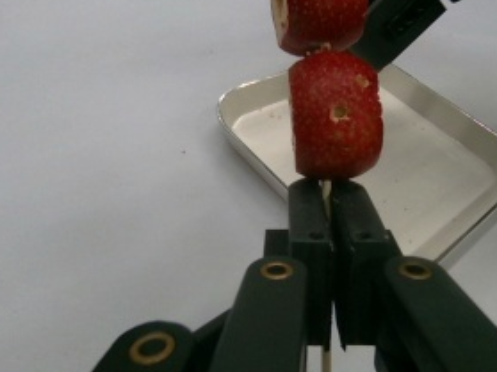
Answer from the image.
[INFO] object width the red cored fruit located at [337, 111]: 0.020 metres
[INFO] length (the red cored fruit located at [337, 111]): 0.029 metres
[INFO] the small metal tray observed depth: 0.238 metres
